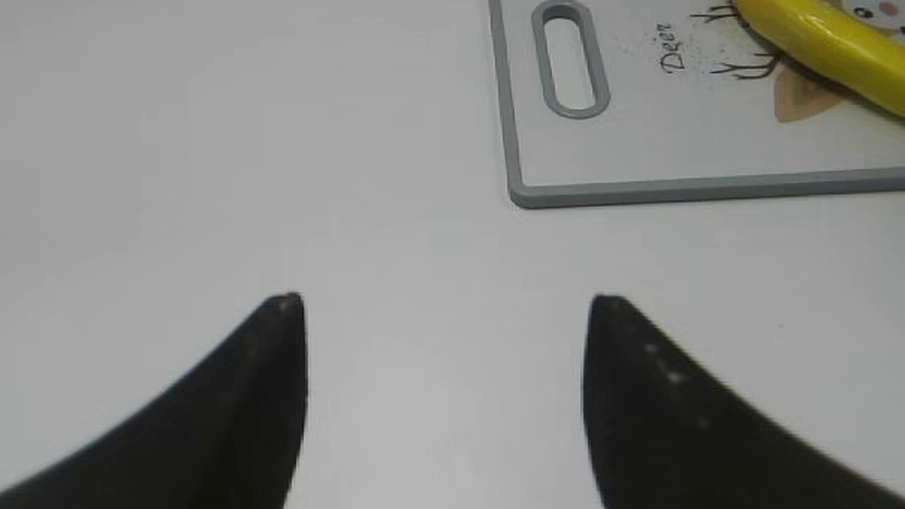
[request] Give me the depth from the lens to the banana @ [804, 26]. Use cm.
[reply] 43.9
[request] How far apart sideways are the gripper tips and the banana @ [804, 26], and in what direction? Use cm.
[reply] right by 21.7
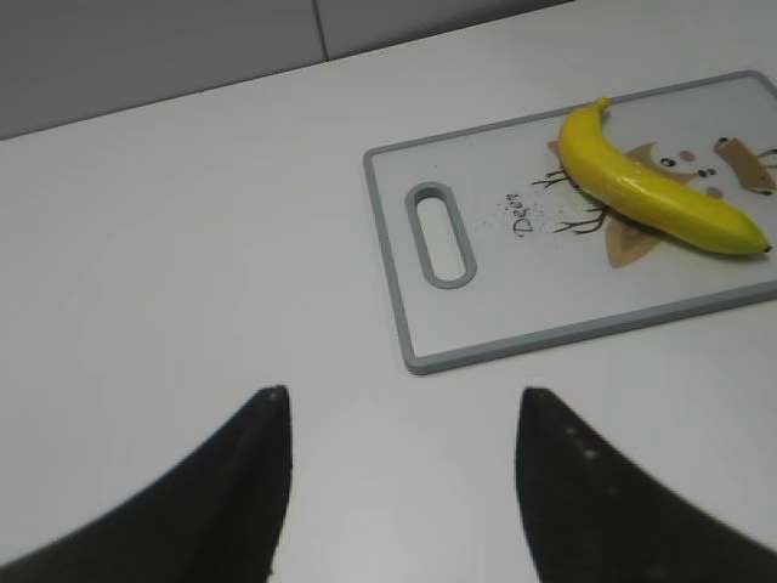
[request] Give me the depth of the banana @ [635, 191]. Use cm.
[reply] 43.2
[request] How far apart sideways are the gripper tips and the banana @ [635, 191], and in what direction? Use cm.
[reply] right by 17.1
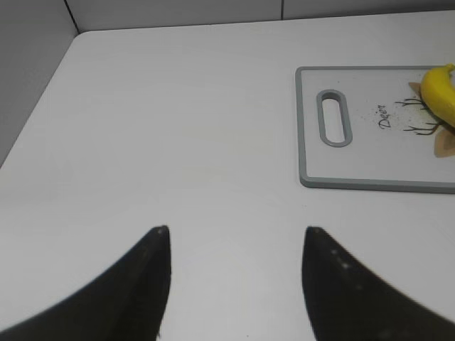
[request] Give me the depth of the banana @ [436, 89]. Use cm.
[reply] 44.9
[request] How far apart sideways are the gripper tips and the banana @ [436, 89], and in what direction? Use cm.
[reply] right by 25.9
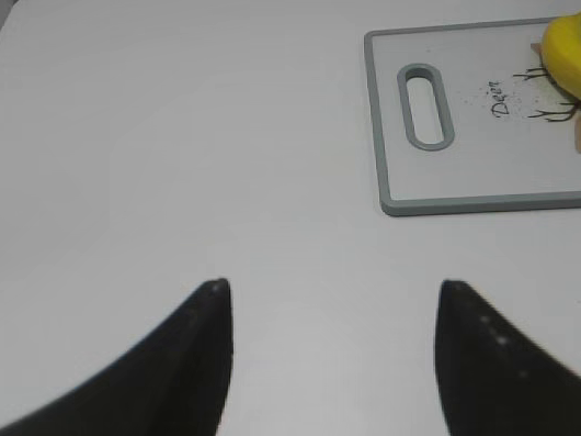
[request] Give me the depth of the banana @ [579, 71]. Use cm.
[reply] 45.2
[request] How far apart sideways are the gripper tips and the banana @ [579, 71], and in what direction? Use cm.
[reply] right by 20.8
